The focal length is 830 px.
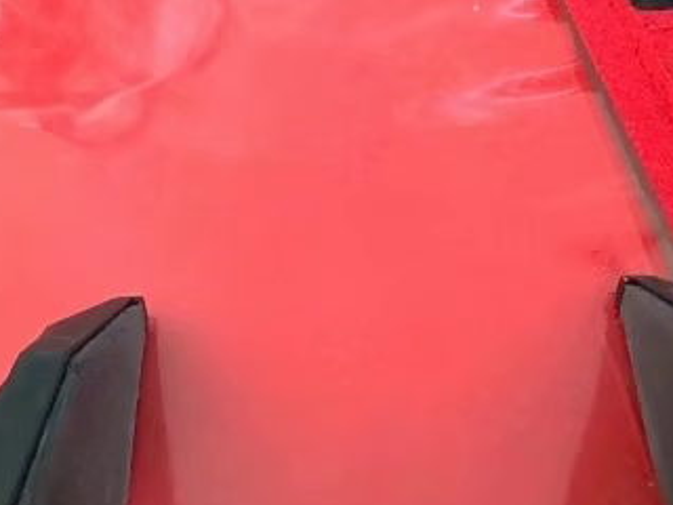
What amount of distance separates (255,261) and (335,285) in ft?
0.045

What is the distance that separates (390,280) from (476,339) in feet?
0.055

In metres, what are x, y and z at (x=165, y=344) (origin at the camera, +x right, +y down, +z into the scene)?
(-0.027, 0.014, 0.130)

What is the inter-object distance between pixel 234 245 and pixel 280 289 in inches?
0.44

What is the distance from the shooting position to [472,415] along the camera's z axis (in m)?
0.120

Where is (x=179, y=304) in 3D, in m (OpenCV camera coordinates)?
(-0.025, 0.008, 0.133)

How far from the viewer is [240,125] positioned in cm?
14.8

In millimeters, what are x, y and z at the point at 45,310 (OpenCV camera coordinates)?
(-47, 9, 132)

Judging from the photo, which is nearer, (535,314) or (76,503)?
(76,503)

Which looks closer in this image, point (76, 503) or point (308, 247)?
point (76, 503)

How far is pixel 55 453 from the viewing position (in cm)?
8.5

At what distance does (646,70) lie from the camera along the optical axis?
0.145 metres

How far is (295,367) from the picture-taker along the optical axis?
0.417 feet

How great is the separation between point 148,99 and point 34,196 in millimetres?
27

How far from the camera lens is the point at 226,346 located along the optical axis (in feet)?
0.424

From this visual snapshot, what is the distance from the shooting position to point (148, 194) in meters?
0.142

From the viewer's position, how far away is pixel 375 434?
121 millimetres

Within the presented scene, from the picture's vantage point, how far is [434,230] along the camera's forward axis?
0.137 m

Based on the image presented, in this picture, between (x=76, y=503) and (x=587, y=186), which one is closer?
(x=76, y=503)

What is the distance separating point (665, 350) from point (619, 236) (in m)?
0.032
